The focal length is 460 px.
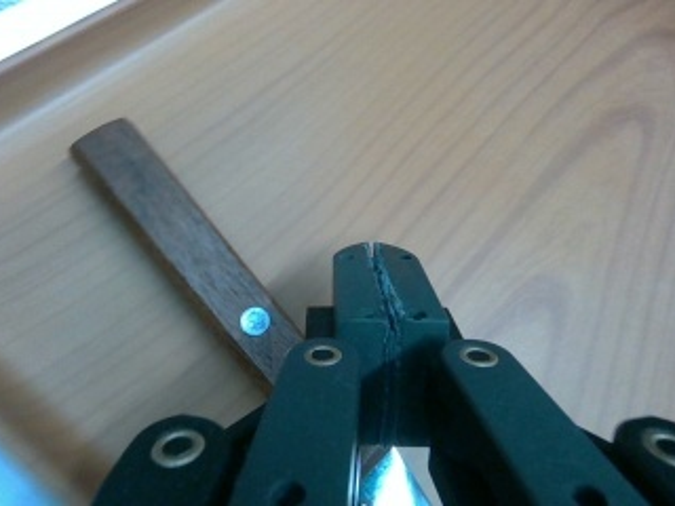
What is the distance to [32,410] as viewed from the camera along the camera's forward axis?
0.09 metres

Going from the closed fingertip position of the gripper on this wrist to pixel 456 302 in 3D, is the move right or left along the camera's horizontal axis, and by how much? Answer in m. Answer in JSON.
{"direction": "right", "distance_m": 0.024}

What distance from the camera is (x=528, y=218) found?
0.14 metres

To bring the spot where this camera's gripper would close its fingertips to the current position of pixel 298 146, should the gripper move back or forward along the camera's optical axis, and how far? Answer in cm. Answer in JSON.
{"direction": "forward", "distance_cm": 2.0}

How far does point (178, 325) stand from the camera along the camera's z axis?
0.343ft

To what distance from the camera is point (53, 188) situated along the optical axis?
4.32 inches

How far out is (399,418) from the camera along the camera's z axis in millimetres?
80

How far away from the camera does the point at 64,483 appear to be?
80 mm

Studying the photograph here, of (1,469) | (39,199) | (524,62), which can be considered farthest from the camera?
(524,62)

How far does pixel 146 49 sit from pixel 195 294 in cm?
7.9

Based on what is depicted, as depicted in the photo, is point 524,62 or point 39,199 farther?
point 524,62

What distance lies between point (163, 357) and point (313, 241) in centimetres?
4.7

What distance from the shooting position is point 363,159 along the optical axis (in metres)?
0.14

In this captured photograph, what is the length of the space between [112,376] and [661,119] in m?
0.21

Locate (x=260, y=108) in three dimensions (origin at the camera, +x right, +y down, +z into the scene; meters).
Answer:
(-0.023, -0.043, 0.135)

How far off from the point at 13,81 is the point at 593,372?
0.17 m

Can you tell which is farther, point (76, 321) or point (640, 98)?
point (640, 98)

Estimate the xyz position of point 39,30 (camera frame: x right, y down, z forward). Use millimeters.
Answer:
(-87, -65, 131)

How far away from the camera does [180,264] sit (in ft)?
0.34

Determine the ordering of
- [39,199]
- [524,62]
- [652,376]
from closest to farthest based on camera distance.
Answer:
1. [39,199]
2. [652,376]
3. [524,62]

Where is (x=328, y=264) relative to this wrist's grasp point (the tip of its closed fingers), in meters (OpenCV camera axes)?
(-0.011, -0.004, 0.007)

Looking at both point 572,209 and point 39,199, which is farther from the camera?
point 572,209

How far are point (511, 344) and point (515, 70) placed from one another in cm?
10.7

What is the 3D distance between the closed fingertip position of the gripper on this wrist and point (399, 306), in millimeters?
34

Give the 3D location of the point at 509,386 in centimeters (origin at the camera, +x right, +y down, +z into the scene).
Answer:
(2.4, 1.9, 6.4)

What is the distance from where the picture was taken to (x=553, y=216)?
0.483 feet

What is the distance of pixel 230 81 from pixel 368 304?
0.297 ft
